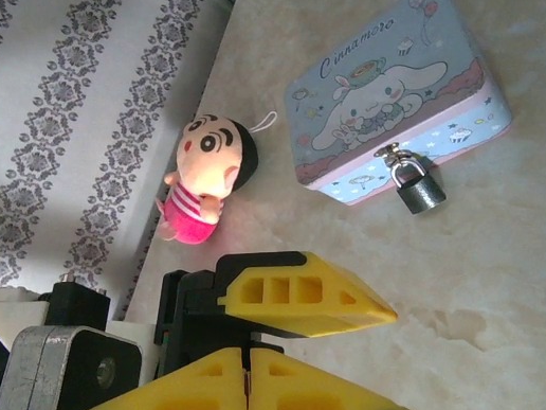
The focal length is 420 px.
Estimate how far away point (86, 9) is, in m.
0.652
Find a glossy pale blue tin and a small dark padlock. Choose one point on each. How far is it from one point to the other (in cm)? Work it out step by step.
Glossy pale blue tin: at (383, 83), depth ~ 35.4 cm
Small dark padlock: at (420, 189), depth ~ 35.7 cm
Offset across the image ~ 9.6 cm
Depth offset = 35.7 - 35.4 = 0.3 cm
Straight-line distance = sqrt(offset across the image**2 + depth offset**2) = sqrt(9.6**2 + 0.3**2) = 9.6 cm
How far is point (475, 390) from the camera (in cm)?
30.6
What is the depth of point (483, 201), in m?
0.339
